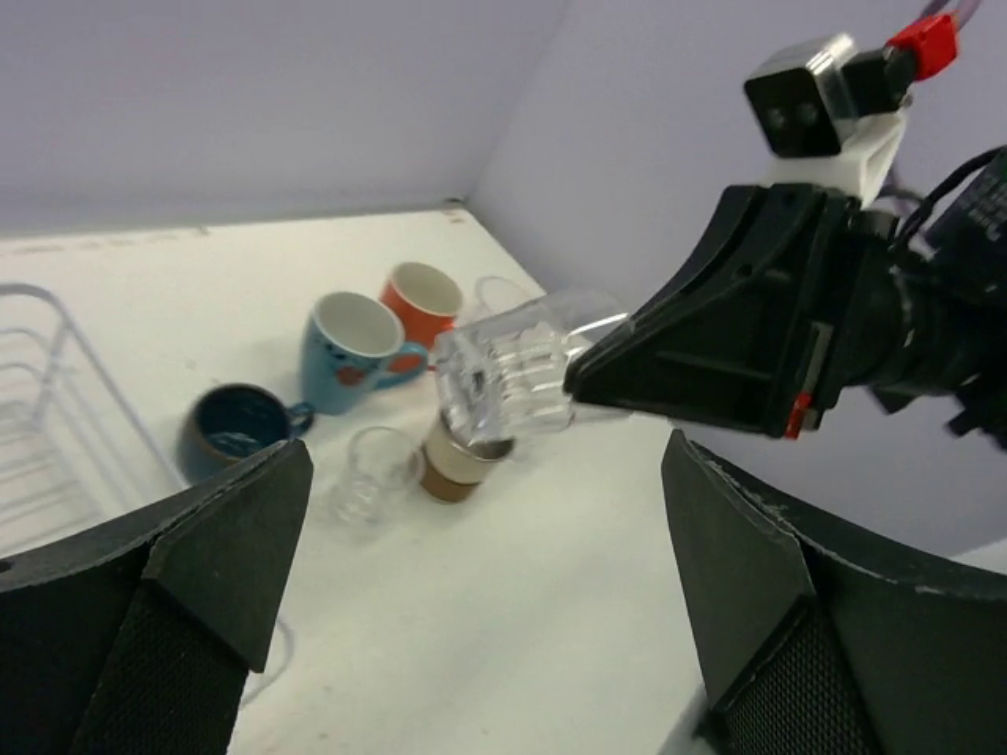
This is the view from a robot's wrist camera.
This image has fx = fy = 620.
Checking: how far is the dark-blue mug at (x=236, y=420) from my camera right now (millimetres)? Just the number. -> 495
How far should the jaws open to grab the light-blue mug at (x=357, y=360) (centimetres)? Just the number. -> 9.9
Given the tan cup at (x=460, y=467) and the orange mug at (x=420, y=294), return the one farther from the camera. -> orange mug
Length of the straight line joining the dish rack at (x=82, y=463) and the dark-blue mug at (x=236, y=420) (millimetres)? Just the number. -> 110
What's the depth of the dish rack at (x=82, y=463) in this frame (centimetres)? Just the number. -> 45.1
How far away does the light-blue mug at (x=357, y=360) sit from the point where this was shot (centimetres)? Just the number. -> 51.6
